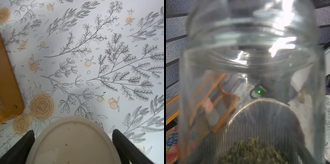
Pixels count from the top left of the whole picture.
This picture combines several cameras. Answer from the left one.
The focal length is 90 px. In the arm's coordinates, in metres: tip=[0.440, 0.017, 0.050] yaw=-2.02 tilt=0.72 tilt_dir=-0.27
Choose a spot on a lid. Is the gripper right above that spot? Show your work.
Lid: at (71, 147)
Going straight down, the gripper lands at: (72, 135)
Gap right in the image ≈ 0.003 m
Gap up in the image ≈ -0.003 m
Image right, in the arm's axes = (cos(yaw), sin(yaw)) = (cos(-2.02), sin(-2.02)) = (-0.434, -0.901)
Image up, in the arm's axes = (-sin(yaw), cos(yaw)) = (0.901, -0.434)
Move = gap right × image right + gap up × image up = 0.003 × (-0.434, -0.901) + (-0.003) × (0.901, -0.434) = (-0.004, -0.001) m
Goal = tip + move = (0.440, 0.017) + (-0.004, -0.001) = (0.436, 0.016) m
Distance to move = √((-0.004)² + (-0.001)²) = 0.004 m
Lined up (within 0.02 m)? 0.004 < 0.02, so yes
